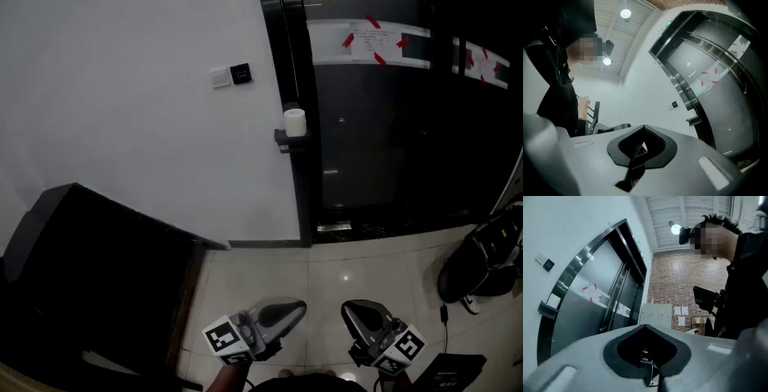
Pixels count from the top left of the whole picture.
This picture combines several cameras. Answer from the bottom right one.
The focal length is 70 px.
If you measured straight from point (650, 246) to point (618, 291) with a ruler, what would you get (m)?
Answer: Close to 3.988 metres.
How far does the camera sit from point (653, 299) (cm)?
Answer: Maybe 256.9 centimetres.
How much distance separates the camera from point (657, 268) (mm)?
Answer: 3666 millimetres or so.
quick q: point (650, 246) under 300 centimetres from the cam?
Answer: No
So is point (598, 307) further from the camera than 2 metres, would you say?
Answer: No
